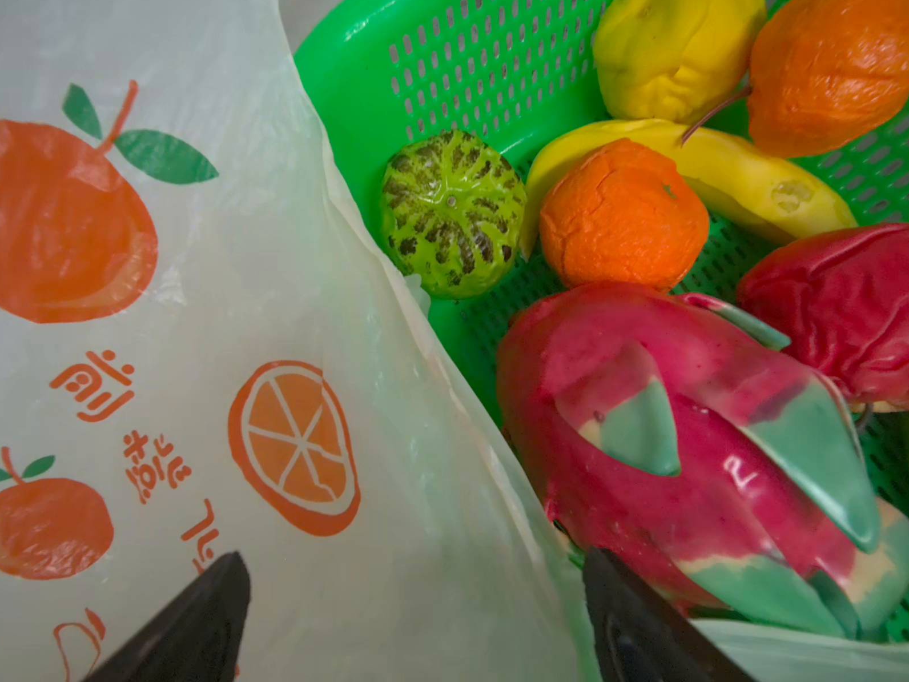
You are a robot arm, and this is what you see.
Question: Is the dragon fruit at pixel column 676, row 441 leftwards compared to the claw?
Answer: No

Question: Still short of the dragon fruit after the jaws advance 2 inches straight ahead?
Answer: No

